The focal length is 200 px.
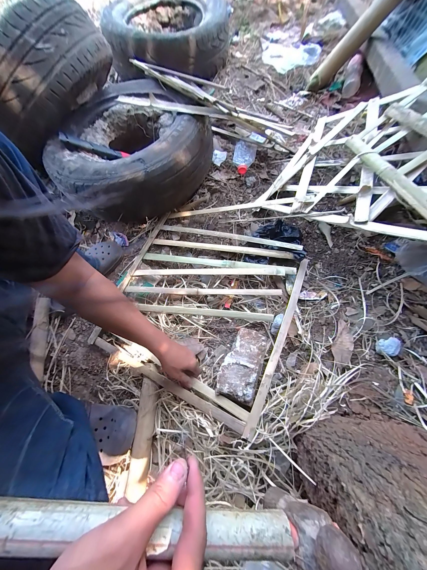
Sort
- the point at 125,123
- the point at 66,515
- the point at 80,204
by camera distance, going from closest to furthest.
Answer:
the point at 66,515
the point at 80,204
the point at 125,123

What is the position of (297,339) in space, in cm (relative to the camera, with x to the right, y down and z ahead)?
(22.8, 14.7, 53.1)

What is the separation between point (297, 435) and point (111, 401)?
47.9 centimetres

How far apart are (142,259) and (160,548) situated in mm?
645

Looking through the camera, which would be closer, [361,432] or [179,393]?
[361,432]

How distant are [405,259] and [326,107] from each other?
87.2 cm

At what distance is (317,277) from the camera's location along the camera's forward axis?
1.997 feet

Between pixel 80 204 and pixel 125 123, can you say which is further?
pixel 125 123

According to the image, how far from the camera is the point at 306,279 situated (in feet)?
1.998

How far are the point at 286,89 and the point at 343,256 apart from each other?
1.065m

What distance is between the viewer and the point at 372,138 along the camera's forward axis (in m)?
0.614

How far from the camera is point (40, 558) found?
0.410ft

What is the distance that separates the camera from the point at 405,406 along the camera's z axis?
17.10 inches

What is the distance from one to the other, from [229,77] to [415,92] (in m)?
0.944

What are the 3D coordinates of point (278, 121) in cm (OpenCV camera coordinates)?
(32.2, -81.2, 97.4)

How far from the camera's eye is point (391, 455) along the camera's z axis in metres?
0.256

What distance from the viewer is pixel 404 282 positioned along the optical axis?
1.908 ft

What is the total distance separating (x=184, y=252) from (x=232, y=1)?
216.7 centimetres

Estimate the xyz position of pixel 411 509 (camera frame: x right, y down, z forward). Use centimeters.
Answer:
(18.3, 20.7, 18.1)

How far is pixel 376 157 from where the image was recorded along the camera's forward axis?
0.556m

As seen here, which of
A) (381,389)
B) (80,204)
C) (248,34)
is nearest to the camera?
(381,389)

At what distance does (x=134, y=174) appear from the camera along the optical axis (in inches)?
24.11

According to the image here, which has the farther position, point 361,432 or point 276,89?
point 276,89
